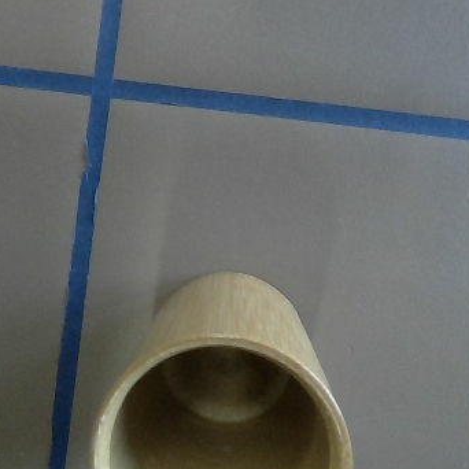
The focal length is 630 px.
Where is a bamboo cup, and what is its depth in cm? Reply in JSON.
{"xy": [220, 429], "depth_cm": 31.2}
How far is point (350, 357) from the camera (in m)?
0.326
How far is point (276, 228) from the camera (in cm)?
32.6
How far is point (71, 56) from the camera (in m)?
0.327
